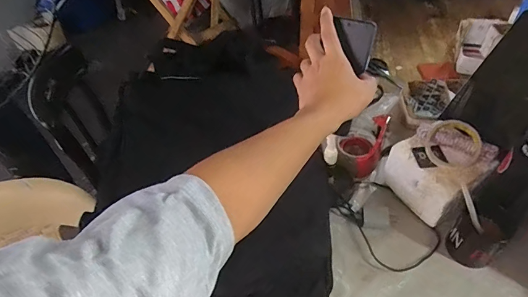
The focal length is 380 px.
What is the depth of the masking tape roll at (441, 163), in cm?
67.5
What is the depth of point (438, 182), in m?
0.68
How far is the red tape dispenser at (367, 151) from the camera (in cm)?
82.1
